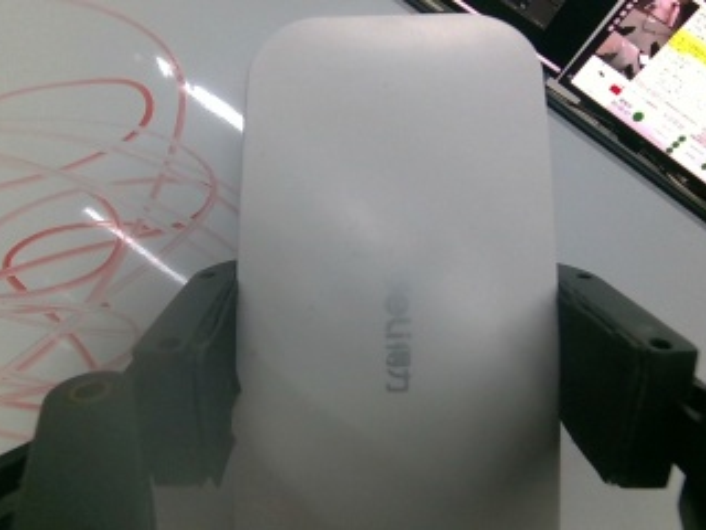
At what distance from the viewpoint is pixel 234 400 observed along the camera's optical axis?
0.087 m

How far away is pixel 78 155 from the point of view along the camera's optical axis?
0.122 metres

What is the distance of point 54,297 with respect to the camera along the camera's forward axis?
0.119 meters

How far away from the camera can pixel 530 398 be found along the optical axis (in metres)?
0.086

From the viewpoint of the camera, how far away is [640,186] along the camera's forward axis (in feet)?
0.407

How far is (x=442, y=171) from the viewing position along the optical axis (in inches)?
3.50

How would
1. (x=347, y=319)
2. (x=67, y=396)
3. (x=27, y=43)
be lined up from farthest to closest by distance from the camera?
(x=27, y=43) > (x=347, y=319) > (x=67, y=396)

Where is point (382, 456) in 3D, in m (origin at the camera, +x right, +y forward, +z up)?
(0.005, 0.084, -0.034)

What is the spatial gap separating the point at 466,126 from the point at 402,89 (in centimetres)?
1.4

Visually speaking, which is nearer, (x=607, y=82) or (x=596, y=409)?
(x=596, y=409)

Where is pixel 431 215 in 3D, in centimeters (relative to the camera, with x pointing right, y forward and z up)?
(1.4, 8.8, 0.9)

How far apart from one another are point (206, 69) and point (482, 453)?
0.373 ft

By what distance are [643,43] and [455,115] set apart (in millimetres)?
1568

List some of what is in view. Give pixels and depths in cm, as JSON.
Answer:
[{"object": "board", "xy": [20, 67], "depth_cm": 12.4}, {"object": "red scribble", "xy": [20, 255], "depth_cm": 11.9}, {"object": "eraser", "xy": [398, 266], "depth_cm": 8.6}]

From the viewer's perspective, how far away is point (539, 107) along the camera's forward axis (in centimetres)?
9.1

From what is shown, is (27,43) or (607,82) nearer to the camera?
(27,43)

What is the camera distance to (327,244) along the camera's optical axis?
87 mm

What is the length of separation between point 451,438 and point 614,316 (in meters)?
0.034
